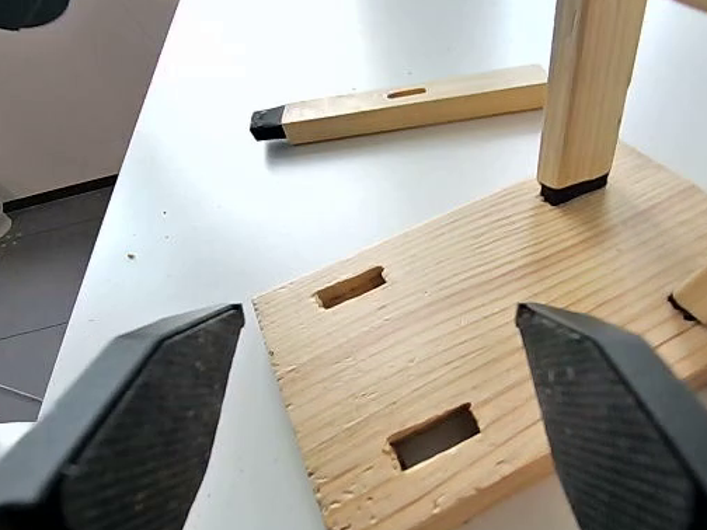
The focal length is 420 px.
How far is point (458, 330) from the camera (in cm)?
18.8
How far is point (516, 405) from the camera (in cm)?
16.4
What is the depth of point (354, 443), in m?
0.166
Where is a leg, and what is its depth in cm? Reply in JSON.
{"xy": [601, 11], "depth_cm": 16.9}
